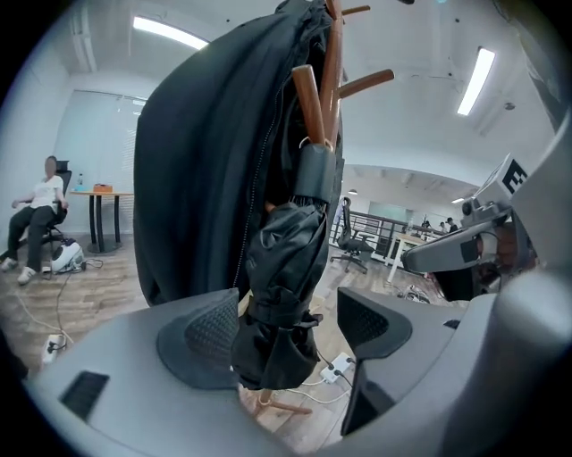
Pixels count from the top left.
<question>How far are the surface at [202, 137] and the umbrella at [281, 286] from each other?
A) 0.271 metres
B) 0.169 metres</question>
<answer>B</answer>
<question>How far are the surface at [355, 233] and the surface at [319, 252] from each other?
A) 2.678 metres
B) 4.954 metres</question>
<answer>A</answer>
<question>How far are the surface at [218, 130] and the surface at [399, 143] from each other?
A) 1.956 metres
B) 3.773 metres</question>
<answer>B</answer>
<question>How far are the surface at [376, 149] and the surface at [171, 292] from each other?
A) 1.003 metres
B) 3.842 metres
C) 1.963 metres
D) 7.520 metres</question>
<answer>B</answer>
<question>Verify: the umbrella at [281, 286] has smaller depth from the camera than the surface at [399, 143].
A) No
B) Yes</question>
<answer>B</answer>
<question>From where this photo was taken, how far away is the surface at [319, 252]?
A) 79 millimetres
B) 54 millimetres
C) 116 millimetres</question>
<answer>C</answer>
